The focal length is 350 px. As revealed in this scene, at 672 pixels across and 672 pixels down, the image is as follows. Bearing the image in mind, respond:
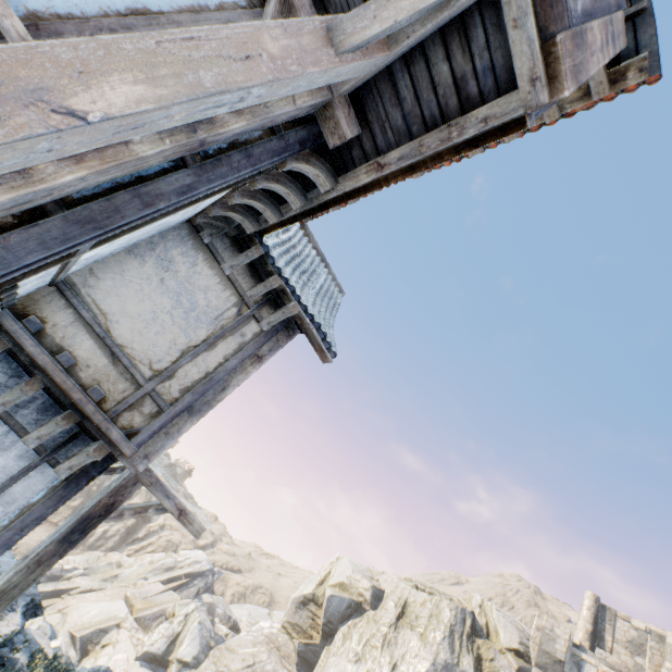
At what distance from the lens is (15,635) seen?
24.7ft

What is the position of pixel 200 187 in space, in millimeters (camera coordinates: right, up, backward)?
(-960, 1052, -2452)

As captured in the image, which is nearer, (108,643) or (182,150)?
(182,150)

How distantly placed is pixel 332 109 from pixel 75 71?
2180 millimetres

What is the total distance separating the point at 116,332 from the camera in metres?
4.17

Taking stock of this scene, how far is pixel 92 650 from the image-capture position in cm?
2563

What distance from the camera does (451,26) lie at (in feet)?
7.61

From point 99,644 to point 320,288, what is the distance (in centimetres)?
3503

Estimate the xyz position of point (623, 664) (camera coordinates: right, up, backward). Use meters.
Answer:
(17.16, -19.63, -20.98)

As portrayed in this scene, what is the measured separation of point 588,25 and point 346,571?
39.9 m

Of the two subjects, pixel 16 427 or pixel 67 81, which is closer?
pixel 67 81

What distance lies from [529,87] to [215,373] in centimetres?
447

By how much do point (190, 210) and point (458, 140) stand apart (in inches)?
108

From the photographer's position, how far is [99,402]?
3999 mm

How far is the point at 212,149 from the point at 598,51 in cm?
321

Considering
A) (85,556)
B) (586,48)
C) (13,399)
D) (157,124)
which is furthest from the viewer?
(85,556)

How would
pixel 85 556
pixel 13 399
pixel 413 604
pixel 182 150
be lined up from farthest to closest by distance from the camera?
pixel 85 556, pixel 413 604, pixel 13 399, pixel 182 150

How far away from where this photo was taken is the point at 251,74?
167 centimetres

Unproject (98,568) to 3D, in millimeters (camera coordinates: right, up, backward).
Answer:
(-23407, -22828, -34322)

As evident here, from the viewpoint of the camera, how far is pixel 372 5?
1981 mm

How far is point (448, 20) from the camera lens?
88.8 inches

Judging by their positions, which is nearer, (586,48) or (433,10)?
(433,10)

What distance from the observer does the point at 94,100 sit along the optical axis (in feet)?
4.06
